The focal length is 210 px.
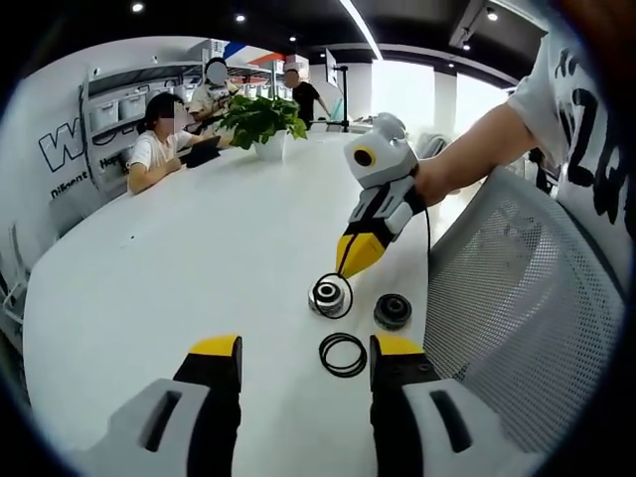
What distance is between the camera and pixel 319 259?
0.310 m

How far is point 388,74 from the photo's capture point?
3.463 m

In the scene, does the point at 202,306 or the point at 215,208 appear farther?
the point at 215,208

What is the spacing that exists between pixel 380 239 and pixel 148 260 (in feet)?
1.305

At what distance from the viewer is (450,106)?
10.870 ft

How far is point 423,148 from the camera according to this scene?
786 mm

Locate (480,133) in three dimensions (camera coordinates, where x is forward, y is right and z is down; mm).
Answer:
(204, 241, -158)

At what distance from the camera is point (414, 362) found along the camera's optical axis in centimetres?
7.9

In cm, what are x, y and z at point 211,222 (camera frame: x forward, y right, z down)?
(41.6, -22.5, -4.3)

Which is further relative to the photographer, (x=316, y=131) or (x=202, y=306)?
(x=316, y=131)

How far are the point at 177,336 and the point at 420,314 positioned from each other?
0.974ft

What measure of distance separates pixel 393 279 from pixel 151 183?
99.3 centimetres

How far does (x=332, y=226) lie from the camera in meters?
0.387

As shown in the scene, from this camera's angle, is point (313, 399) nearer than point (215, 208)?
Yes

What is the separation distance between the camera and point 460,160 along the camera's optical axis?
22.8 cm

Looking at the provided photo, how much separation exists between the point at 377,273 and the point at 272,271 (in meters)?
0.147

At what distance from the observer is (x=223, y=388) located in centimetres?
6.4
